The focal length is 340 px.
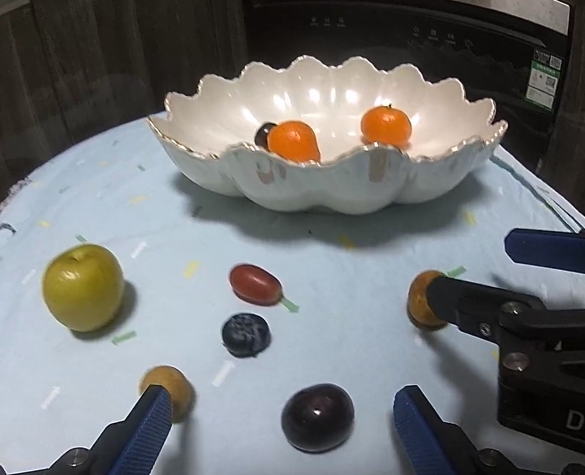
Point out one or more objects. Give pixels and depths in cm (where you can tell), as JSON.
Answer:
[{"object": "small brown fruit", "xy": [171, 390]}, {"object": "dark plum", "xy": [318, 420], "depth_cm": 10.4}, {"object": "blueberry", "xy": [246, 332], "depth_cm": 14.4}, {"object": "green apple", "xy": [84, 287], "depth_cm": 14.3}, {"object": "red grape", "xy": [255, 284], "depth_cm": 17.0}, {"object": "white scalloped bowl", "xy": [451, 167], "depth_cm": 17.6}]

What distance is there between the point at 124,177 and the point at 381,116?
0.246 meters

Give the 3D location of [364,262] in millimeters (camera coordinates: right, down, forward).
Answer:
(42, 14, 194)

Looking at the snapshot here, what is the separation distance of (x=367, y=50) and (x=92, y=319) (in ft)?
1.836

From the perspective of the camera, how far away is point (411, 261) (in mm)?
192

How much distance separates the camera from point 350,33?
50.5 centimetres

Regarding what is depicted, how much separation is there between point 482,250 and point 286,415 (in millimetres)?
164

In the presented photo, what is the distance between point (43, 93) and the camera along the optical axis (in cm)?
39.6

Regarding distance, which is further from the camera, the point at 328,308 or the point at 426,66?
the point at 426,66

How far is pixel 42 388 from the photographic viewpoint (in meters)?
0.130

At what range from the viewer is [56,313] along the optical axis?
0.141 meters

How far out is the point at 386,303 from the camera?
0.554ft

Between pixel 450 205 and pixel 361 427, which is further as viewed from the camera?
pixel 450 205

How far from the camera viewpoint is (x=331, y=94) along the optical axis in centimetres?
36.2

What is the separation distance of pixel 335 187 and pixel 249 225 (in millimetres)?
74

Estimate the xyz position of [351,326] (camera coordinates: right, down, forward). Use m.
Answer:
(0.029, 0.043, 0.159)

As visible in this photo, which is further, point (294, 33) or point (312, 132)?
point (294, 33)

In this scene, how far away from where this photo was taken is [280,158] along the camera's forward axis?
6.40 inches
